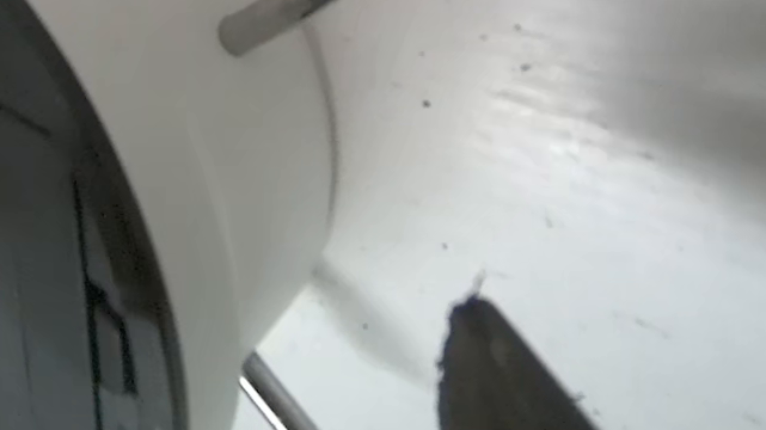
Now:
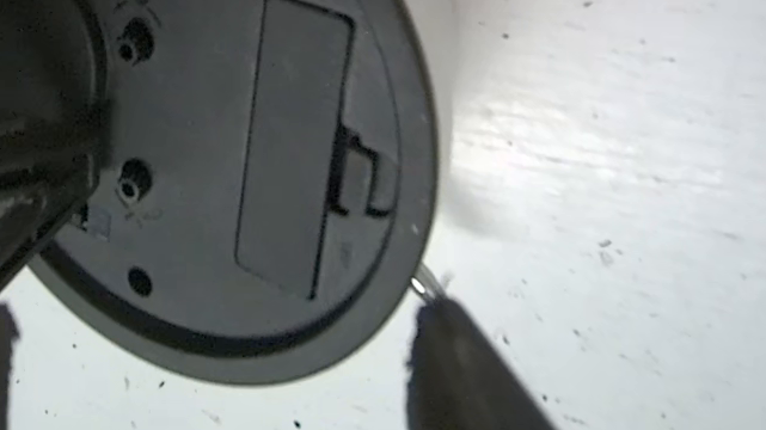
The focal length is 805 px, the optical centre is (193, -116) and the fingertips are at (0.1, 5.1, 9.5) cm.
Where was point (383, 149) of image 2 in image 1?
[124, 315]
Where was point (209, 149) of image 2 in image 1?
out of view
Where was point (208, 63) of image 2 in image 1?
out of view
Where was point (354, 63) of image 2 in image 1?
[83, 200]
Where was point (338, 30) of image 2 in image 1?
[61, 157]
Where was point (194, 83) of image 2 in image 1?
out of view
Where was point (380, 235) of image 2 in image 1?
[139, 424]
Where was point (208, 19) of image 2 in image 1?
out of view
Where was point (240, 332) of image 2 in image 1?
out of view
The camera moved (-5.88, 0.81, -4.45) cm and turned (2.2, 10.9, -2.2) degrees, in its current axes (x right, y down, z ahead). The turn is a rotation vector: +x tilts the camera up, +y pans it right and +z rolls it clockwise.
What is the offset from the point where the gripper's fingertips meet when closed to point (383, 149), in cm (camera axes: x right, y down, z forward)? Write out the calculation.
In image 1: (124, 315)
Lens distortion: small
Corrected for the turn = (124, 315) rotated by (-2.2, -10.9, 2.2) degrees = (-57, 367)
Shift in x = -57 − 383 = -440 px
Pixels from centre = -57 − 193 = -250 px
Depth = (focal length × move right − pixels from centre × move ahead) / shift = (805 × (-5.88) − (-250) × (-4.45)) / (-440) = (-4733.4 − 1112.5) / (-440) = -5845.9 / (-440) = 13.3 cm
Right of the camera ≈ 3.1 cm
Down from the camera ≈ 4.1 cm
Offset = (right, down, depth) − fingertips = (3.1, 4.1, 13.3) − (0.1, 5.1, 9.5) = (3.0, -1.0, 3.8) cm
Between the fingers? no
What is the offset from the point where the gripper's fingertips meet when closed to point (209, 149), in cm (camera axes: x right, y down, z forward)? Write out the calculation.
In image 1: out of view, so can't triangulate
Depth by eye ≈ 15.9 cm
Right of the camera ≈ 0.3 cm
Down from the camera ≈ 4.9 cm
Offset = (right, down, depth) − fingertips = (0.3, 4.9, 15.9) − (0.1, 5.1, 9.5) = (0.2, -0.2, 6.4) cm
Between the fingers? no
